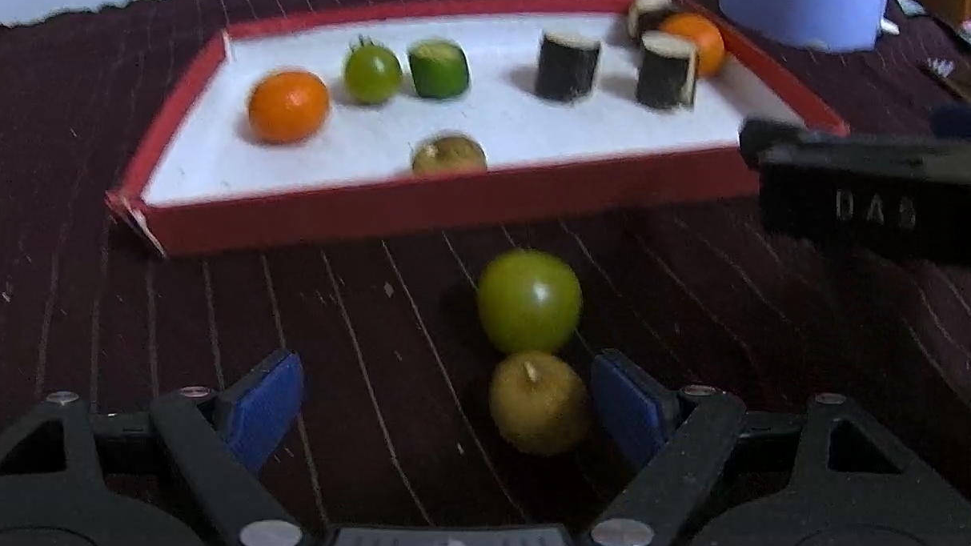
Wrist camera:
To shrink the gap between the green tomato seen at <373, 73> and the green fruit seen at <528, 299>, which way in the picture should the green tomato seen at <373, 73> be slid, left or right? Right.
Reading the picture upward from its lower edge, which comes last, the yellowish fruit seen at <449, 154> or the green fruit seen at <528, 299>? The yellowish fruit.
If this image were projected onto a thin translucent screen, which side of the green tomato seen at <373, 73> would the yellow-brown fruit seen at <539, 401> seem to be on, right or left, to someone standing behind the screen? Left.
